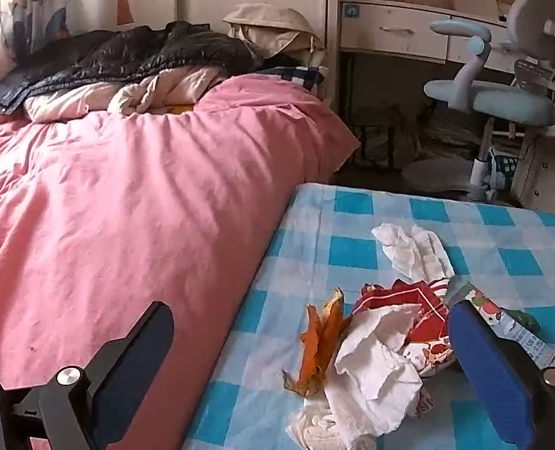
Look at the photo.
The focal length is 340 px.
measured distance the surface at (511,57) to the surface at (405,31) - 44.4 centimetres
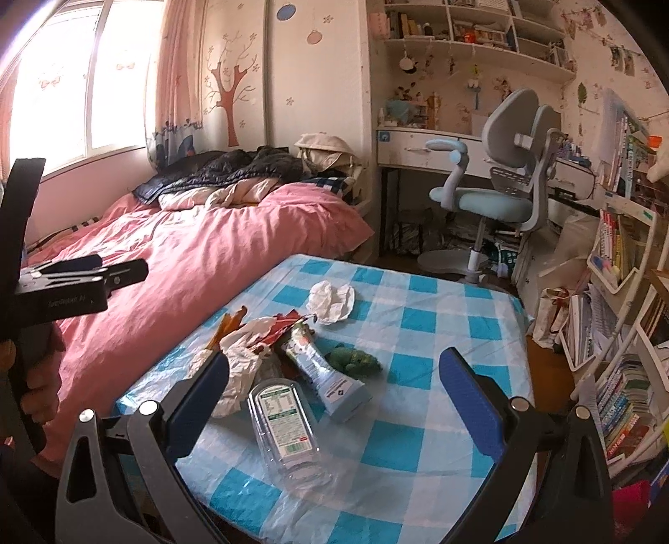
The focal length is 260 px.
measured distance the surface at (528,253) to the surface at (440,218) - 72.5 centimetres
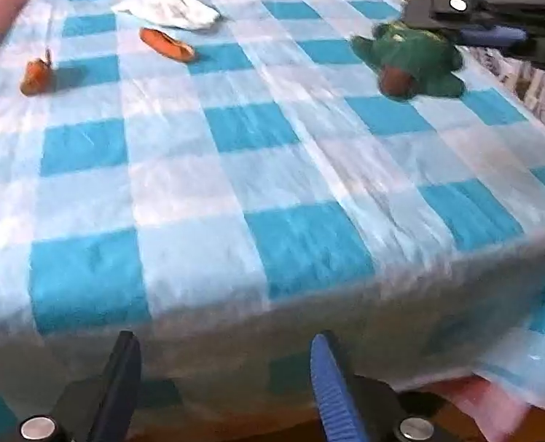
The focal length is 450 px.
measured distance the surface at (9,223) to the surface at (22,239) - 1.7 centimetres
